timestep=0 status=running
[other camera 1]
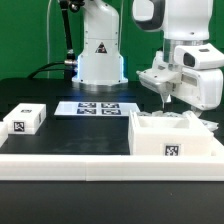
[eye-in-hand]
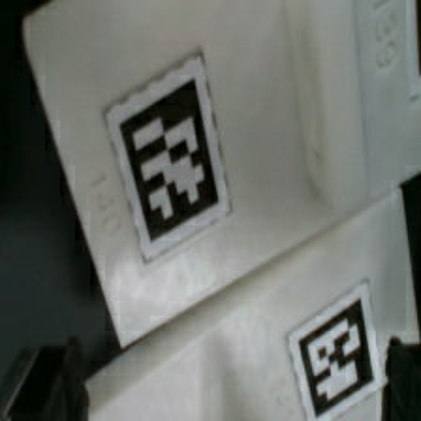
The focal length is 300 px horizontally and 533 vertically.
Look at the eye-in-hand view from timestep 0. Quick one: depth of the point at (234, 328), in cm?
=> Roughly 8.9 cm
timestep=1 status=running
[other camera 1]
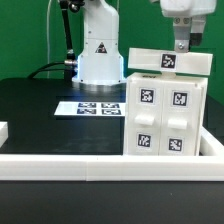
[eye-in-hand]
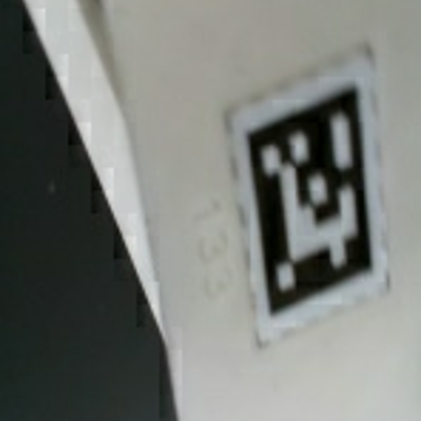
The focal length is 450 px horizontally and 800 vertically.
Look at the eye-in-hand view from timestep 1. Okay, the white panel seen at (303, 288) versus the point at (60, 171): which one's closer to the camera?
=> The white panel seen at (303, 288)
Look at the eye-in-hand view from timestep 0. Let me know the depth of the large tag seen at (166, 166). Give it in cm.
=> Roughly 7.8 cm
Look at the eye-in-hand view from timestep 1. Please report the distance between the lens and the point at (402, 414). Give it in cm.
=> Roughly 8.5 cm
